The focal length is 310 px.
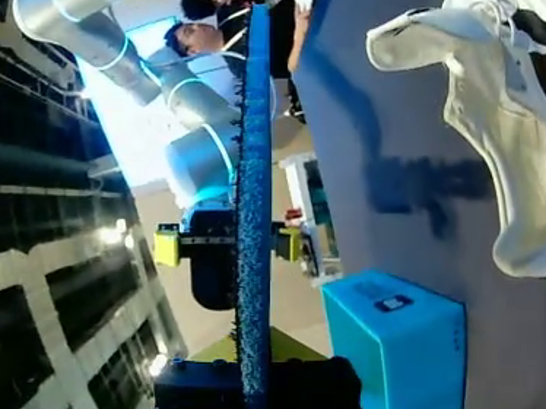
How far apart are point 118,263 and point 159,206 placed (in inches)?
153.89

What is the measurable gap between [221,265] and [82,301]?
5.150 meters

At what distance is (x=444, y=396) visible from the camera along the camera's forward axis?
351mm

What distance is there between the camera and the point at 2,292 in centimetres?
269.0

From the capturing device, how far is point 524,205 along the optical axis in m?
0.164

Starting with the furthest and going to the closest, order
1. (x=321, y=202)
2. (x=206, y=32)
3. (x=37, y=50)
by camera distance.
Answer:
1. (x=37, y=50)
2. (x=321, y=202)
3. (x=206, y=32)

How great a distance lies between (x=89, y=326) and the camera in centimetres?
414.8

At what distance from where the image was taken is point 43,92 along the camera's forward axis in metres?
4.054

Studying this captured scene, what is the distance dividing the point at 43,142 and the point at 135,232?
2.729m

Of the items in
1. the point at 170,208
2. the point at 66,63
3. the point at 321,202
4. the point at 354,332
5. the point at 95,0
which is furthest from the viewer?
the point at 66,63

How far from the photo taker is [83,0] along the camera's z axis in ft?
1.029

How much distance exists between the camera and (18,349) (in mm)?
2626

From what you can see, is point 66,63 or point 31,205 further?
point 66,63

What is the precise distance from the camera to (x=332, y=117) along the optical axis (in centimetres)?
77.3

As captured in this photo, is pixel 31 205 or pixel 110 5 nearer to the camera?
pixel 110 5

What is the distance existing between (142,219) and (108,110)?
941mm

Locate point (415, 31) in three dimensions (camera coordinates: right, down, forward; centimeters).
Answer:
(8.6, -10.3, 14.9)

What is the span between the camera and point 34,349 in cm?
289.6

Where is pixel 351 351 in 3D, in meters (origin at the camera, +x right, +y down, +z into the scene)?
(0.202, 0.372, 0.708)

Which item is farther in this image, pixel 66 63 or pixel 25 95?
pixel 66 63

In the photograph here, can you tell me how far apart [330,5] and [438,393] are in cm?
73.8

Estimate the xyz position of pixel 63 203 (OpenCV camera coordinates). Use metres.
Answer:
(-3.466, -0.028, 4.282)

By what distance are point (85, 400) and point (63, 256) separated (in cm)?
236.0
